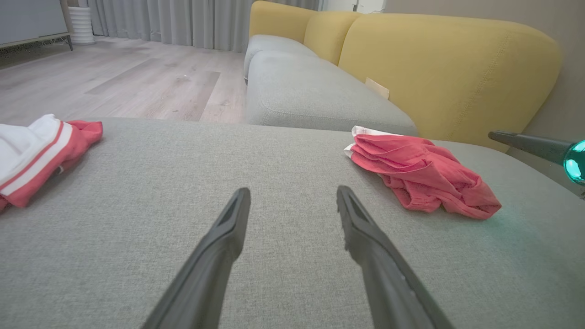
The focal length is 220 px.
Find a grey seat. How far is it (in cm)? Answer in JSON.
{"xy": [98, 243], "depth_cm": 18.4}
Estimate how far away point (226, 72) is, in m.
2.218
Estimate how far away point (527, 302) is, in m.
0.208
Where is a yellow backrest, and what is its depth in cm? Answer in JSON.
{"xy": [466, 70], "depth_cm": 64.0}
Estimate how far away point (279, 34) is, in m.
2.533
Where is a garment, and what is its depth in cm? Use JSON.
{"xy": [431, 182], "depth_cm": 25.6}
